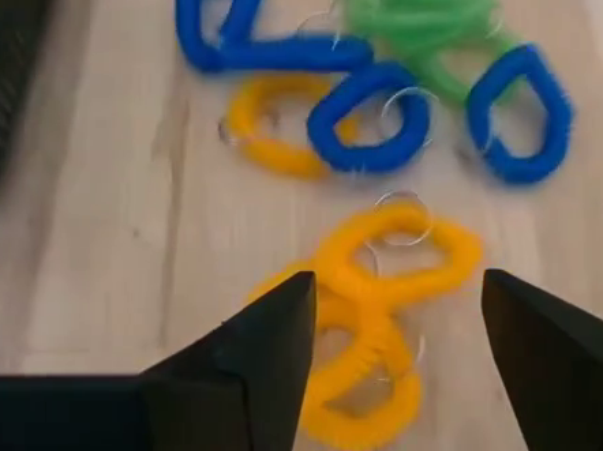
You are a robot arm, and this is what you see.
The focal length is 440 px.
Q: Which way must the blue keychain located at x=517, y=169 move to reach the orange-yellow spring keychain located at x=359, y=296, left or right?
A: left
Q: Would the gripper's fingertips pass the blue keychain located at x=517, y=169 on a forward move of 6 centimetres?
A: no
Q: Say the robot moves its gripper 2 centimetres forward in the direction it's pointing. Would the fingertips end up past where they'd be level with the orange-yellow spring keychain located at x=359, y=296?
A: no
